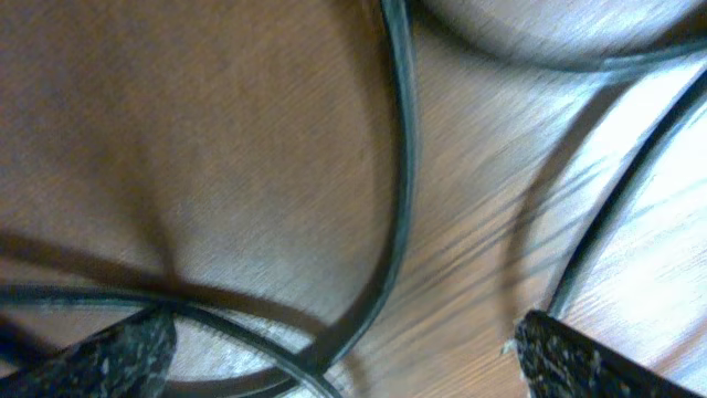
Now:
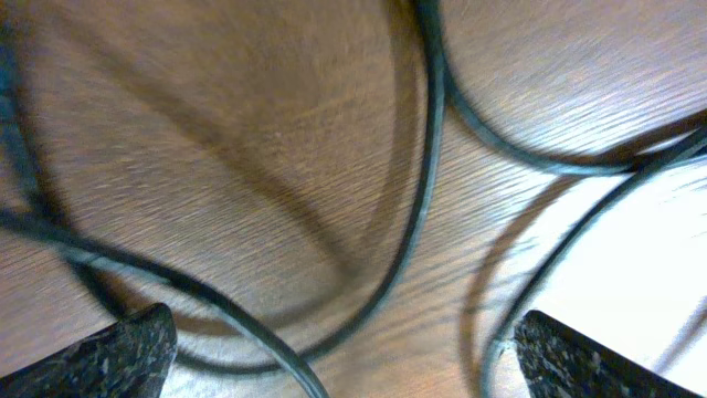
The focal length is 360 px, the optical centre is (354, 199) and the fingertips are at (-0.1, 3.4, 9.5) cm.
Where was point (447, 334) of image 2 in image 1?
[486, 317]
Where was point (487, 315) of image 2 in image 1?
[534, 283]
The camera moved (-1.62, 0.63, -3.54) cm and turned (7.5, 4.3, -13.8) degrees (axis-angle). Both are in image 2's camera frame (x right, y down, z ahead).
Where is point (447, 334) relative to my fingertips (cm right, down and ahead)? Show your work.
Same point in image 1: (486, 317)
Lens distortion: small
Without the rotation = (486, 317) rotated by (-7.5, -4.3, 13.8) degrees = (425, 395)
Disparity in y = 395 - 334 = 61 px
Pixels from centre = 395 - 199 = 196 px
Depth = (focal length * move down - pixels from centre * move ahead) / disparity = (360 * 0.63 - 196 * (-3.54)) / 61 = (226.8 - (-693.84)) / 61 = 920.64 / 61 = 15.1 cm
Right of the camera = (x - centre x) * depth / focal length = (447 - 354) * 15.1 / 360 = 3.9 cm
Down from the camera = (y - centre y) * depth / focal length = (334 - 199) * 15.1 / 360 = 5.7 cm
From the fingertips = (right, down, depth) - fingertips = (3.9, 5.7, 15.1) - (-0.1, 3.4, 9.5) = (4.0, 2.3, 5.6) cm
Between the fingers? no
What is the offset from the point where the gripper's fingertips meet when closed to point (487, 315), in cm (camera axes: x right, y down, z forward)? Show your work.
Same point in image 1: (534, 283)
Lens distortion: small
Without the rotation = (534, 283) rotated by (-7.5, -4.3, 13.8) degrees = (478, 369)
Disparity in y = 369 - 315 = 54 px
Pixels from centre = 369 - 199 = 170 px
Depth = (focal length * move down - pixels from centre * move ahead) / disparity = (360 * 0.63 - 170 * (-3.54)) / 54 = (226.8 - (-601.8)) / 54 = 828.6 / 54 = 15.3 cm
Right of the camera = (x - centre x) * depth / focal length = (487 - 354) * 15.3 / 360 = 5.7 cm
Down from the camera = (y - centre y) * depth / focal length = (315 - 199) * 15.3 / 360 = 4.9 cm
From the fingertips = (right, down, depth) - fingertips = (5.7, 4.9, 15.3) - (-0.1, 3.4, 9.5) = (5.8, 1.5, 5.8) cm
Between the fingers? no
